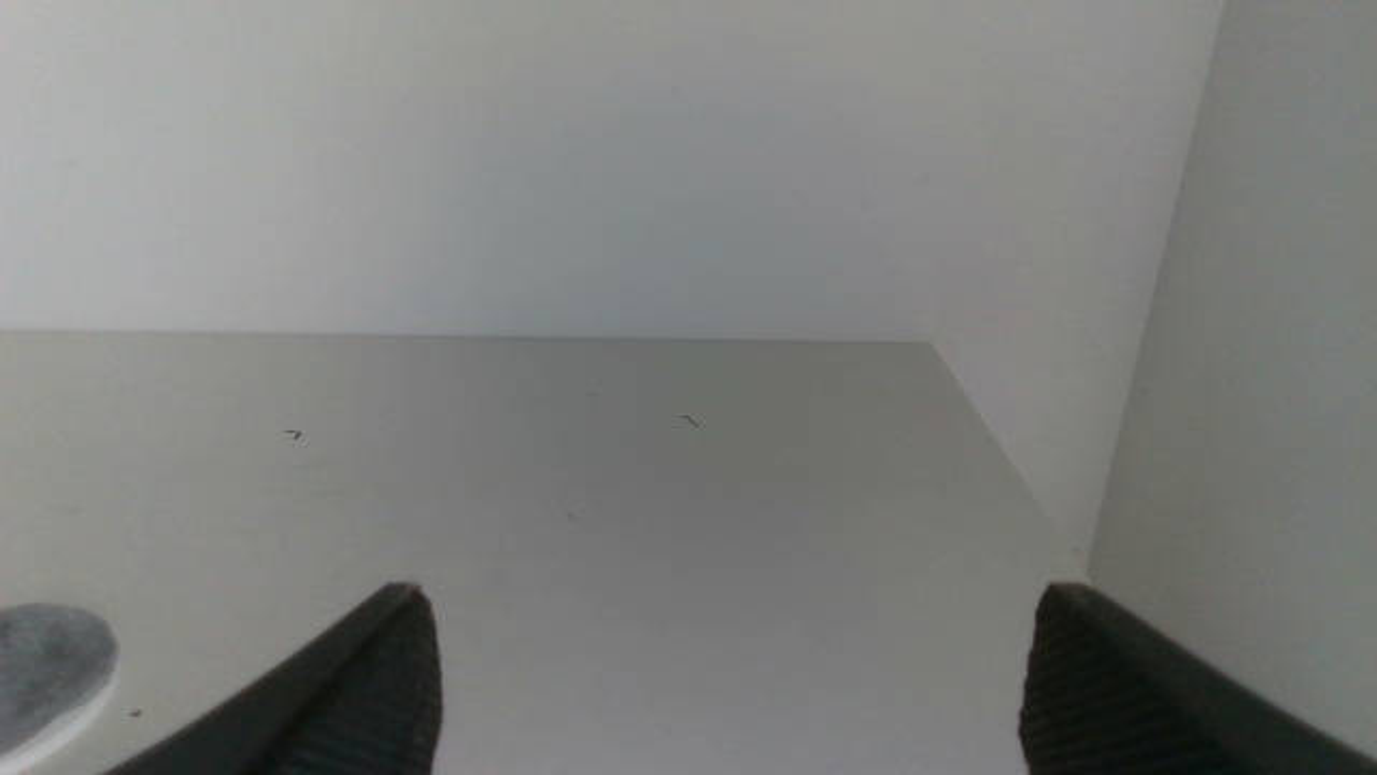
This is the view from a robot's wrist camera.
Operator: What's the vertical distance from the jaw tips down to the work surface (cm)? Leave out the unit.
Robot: 17.2
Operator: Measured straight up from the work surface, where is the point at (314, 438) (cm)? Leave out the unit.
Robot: 0.0
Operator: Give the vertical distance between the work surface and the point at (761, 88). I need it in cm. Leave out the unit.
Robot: 16.9
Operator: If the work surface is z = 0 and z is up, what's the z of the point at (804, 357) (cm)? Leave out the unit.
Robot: 0.0
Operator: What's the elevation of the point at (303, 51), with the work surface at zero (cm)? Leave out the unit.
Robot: 18.5
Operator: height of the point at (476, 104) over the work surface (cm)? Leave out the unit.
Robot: 15.6
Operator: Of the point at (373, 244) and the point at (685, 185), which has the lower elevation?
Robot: point at (373, 244)
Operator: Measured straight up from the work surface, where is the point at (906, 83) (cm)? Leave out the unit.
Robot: 17.4
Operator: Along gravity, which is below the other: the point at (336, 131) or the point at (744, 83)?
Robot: point at (336, 131)
